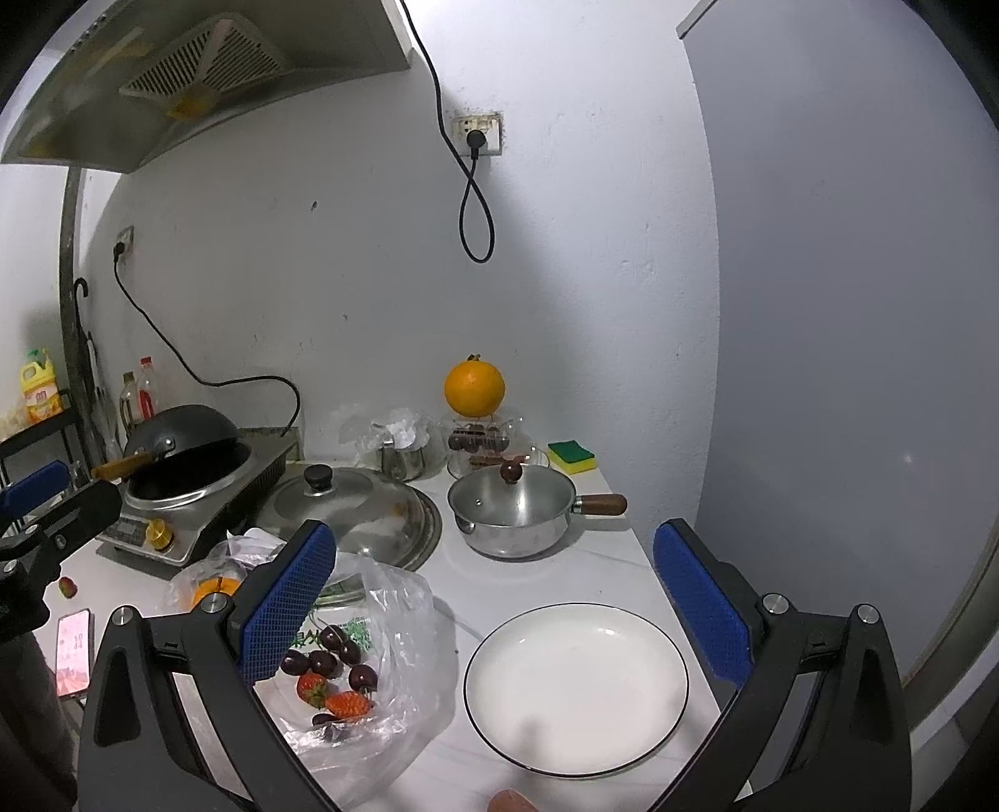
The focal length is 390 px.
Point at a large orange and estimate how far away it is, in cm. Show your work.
Pixel: (473, 387)
Endpoints: (457, 413), (491, 364)
Span in pixels = sqrt((491 - 457)^2 + (413 - 364)^2) = 60 px
Real span ≈ 9.0 cm
Distance = focal length * real span / span in pixels = 390 * 9.0 / 60 = 58.5 cm
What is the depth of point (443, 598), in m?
0.399
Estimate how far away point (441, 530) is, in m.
0.529
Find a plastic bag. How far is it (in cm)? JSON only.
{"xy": [393, 720], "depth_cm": 21.1}
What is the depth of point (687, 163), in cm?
59.9
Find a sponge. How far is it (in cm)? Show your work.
Pixel: (570, 455)
Endpoints: (551, 460), (591, 453)
Span in pixels = sqrt((591 - 551)^2 + (460 - 453)^2) = 41 px
Real span ≈ 7.8 cm
Distance = focal length * real span / span in pixels = 390 * 7.8 / 41 = 74.2 cm
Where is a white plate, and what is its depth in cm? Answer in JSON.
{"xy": [570, 689], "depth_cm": 26.5}
